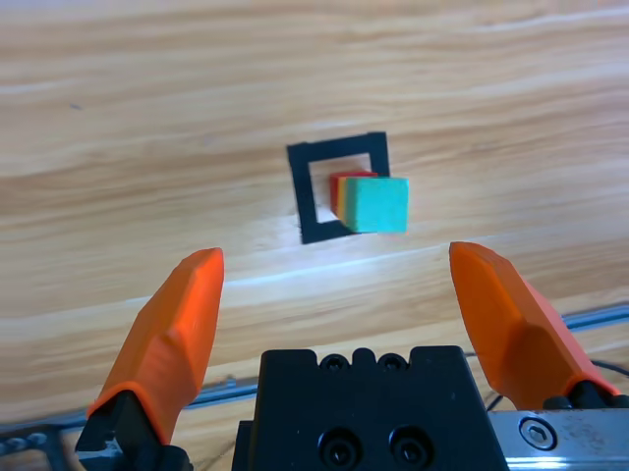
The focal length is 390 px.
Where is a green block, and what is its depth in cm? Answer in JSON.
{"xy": [385, 216], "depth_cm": 30.5}
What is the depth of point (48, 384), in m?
0.408
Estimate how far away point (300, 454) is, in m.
0.062
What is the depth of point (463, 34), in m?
0.381
